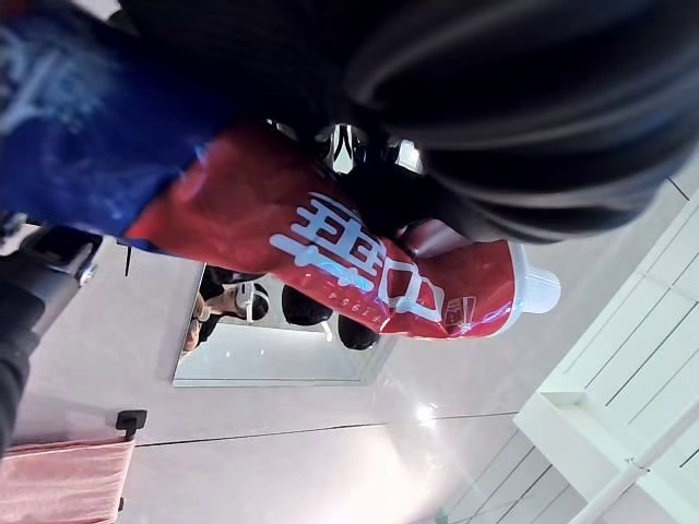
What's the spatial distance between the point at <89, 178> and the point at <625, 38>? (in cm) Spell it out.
nine centimetres
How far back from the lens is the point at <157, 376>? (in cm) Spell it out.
sixty-six centimetres
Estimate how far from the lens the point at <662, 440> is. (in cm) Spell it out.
one hundred twenty-seven centimetres
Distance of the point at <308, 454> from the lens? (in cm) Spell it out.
one hundred two centimetres
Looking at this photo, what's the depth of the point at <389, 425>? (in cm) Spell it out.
one hundred sixteen centimetres
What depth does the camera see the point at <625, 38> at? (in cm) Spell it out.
four centimetres
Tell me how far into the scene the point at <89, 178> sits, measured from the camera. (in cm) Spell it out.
six centimetres
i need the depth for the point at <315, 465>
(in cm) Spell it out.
one hundred six centimetres
